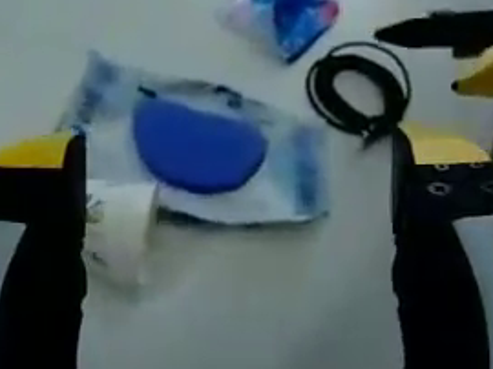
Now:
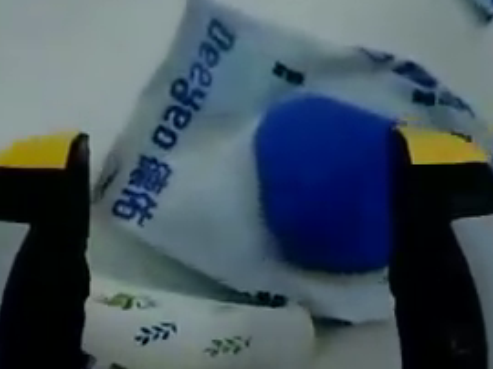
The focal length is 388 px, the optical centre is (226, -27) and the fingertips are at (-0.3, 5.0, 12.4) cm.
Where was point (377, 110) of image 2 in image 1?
[203, 109]
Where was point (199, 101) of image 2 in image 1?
[94, 109]
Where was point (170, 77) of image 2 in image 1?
[77, 103]
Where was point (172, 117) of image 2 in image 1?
[81, 120]
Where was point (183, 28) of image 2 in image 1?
[85, 76]
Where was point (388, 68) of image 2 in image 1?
[208, 89]
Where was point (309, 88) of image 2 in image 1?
[160, 99]
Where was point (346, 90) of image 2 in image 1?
[184, 100]
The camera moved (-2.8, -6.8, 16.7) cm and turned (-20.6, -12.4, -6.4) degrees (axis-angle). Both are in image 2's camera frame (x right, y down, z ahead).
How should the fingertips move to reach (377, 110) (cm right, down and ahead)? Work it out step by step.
Match in image 1: (203, 109)
Lens distortion: noticeable, but triangulation still works here
Corrected for the turn = (203, 109) rotated by (20.6, 12.4, 6.4) degrees = (280, -34)
Parallax in y = -34 - 110 = -144 px
Pixels from centre = -34 - (-27) = -7 px
Depth = (focal length * move down - pixels from centre * move ahead) / parallax = (388 * (-6.8) - (-7) * 16.7) / (-144) = (-2638.4 - (-116.9)) / (-144) = -2521.5 / (-144) = 17.5 cm
Right of the camera ≈ 7.5 cm
Down from the camera ≈ 6.8 cm
Offset = (right, down, depth) - fingertips = (7.5, 6.8, 17.5) - (-0.3, 5.0, 12.4) = (7.8, 1.8, 5.1) cm
Between the fingers? no
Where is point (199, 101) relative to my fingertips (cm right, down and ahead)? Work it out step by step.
Match in image 1: (94, 109)
Lens distortion: noticeable, but triangulation still works here
Corrected for the turn = (94, 109) rotated by (20.6, 12.4, 6.4) degrees = (182, -48)
Parallax in y = -48 - 101 = -149 px
Pixels from centre = -48 - (-27) = -21 px
Depth = (focal length * move down - pixels from centre * move ahead) / parallax = (388 * (-6.8) - (-21) * 16.7) / (-149) = (-2638.4 - (-350.7)) / (-149) = -2287.7 / (-149) = 15.4 cm
Right of the camera ≈ -1.1 cm
Down from the camera ≈ 5.3 cm
Offset = (right, down, depth) - fingertips = (-1.1, 5.3, 15.4) - (-0.3, 5.0, 12.4) = (-0.8, 0.3, 3.0) cm
Between the fingers? no
